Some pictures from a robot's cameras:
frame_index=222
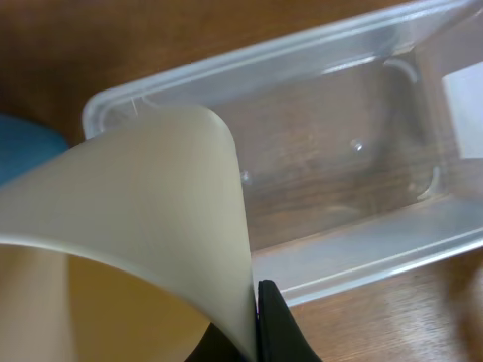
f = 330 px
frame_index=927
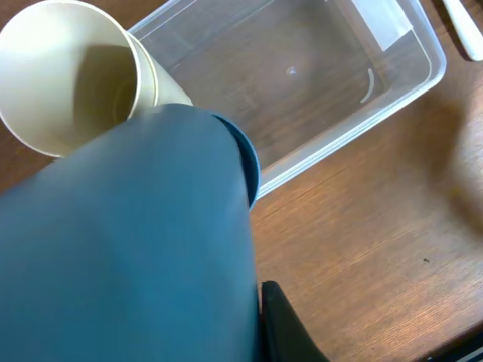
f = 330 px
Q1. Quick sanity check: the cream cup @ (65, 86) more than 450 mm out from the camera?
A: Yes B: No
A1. B: No

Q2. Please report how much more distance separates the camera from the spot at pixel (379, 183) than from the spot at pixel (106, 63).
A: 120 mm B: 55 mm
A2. A: 120 mm

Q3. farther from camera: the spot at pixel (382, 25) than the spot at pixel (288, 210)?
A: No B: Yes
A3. A: No

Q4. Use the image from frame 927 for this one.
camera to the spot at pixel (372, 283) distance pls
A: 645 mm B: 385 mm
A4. B: 385 mm

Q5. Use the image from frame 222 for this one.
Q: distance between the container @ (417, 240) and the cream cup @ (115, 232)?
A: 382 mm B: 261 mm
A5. B: 261 mm

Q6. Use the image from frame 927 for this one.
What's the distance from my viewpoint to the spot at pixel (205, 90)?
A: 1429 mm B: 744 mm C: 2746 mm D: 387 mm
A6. D: 387 mm

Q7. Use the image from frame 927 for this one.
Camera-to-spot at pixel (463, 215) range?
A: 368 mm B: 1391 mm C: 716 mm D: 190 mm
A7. A: 368 mm

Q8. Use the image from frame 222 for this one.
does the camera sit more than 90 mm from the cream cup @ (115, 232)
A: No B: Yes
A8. A: No

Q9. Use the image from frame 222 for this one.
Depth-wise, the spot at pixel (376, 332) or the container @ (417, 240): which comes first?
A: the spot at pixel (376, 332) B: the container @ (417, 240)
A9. B: the container @ (417, 240)

